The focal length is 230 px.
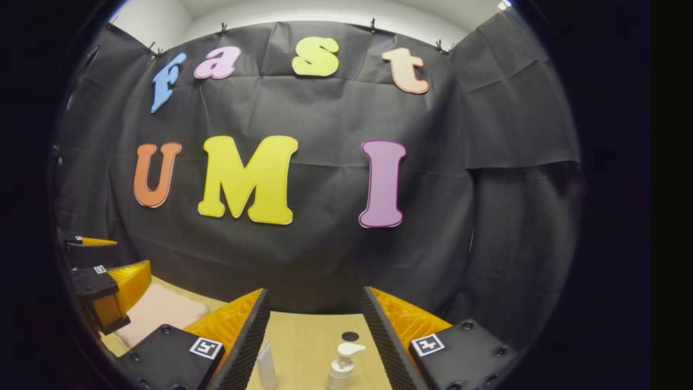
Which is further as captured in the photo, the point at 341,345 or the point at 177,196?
the point at 177,196

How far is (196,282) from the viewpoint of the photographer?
64.6 cm

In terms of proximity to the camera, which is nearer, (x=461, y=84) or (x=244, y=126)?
(x=244, y=126)

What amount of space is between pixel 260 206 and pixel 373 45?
909 millimetres

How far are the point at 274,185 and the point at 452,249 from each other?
72.2 centimetres

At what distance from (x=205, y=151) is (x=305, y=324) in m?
0.792

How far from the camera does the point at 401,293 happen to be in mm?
745

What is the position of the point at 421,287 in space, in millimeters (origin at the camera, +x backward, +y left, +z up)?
(-763, -304, -406)

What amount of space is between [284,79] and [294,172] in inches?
16.58

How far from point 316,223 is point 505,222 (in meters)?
0.727

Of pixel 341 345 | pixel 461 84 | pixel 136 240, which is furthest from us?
pixel 461 84

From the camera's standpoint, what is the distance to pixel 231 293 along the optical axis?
655 mm

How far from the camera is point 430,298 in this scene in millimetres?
780

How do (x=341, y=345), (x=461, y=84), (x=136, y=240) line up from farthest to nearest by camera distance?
1. (x=461, y=84)
2. (x=136, y=240)
3. (x=341, y=345)

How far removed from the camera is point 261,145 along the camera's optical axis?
67.1 cm

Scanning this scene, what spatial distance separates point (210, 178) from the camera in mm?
660

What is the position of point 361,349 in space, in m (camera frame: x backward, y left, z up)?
(-0.298, -0.039, -0.305)

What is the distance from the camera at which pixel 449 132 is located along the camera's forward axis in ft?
2.725

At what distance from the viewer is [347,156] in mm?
700

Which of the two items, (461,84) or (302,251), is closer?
(302,251)

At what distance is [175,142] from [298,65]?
62.3cm

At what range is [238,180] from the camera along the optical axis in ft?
2.170

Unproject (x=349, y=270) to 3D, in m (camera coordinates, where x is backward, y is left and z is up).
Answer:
(-0.712, -0.015, -0.288)
